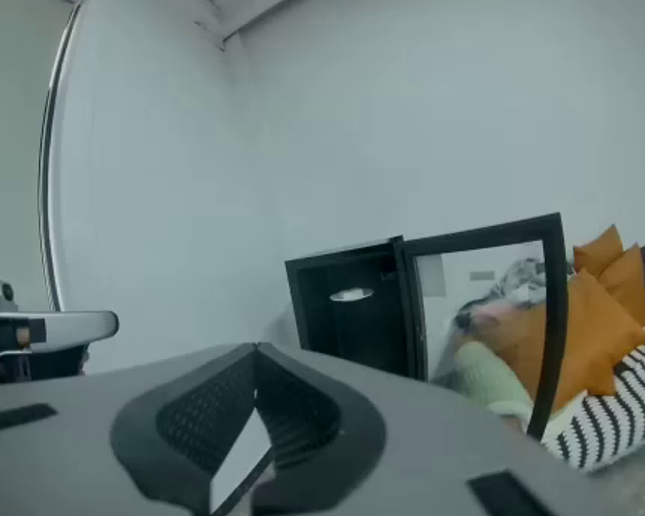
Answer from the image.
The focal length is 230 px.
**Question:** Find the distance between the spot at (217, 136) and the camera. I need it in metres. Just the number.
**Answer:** 1.03

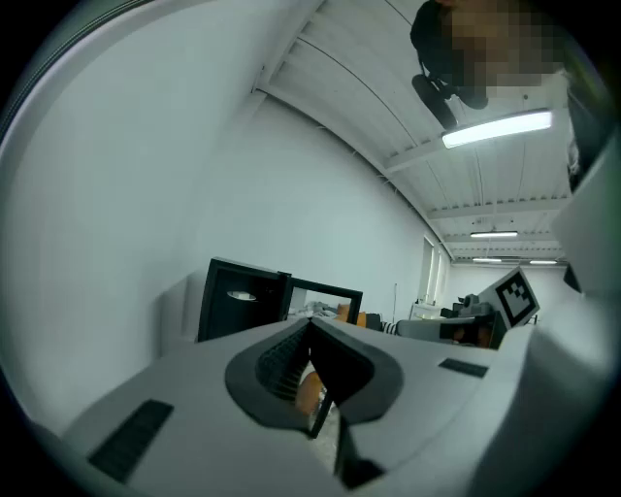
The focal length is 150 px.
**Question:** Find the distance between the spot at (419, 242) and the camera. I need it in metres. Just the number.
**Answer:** 2.68

